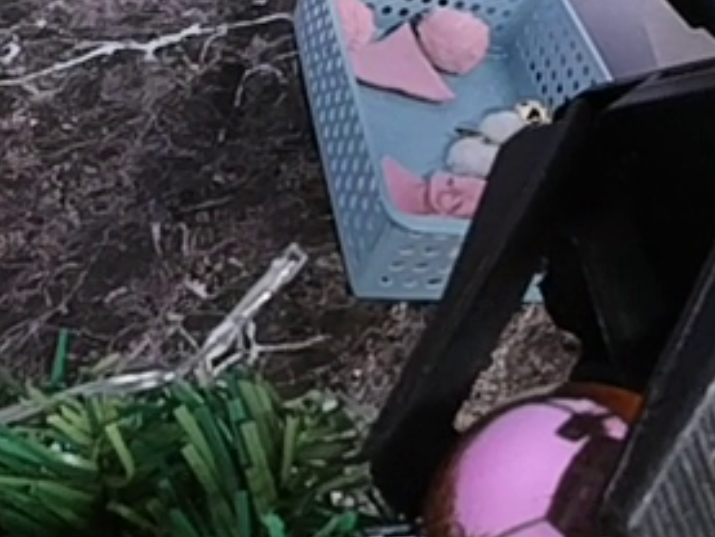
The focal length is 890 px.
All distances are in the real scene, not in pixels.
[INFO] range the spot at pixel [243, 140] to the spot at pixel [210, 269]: 4.4 inches
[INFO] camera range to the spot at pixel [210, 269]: 19.8 inches
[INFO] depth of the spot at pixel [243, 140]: 22.7 inches
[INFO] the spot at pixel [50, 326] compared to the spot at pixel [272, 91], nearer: The spot at pixel [50, 326]
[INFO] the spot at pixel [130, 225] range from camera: 19.8 inches
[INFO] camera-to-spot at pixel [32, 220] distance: 19.0 inches
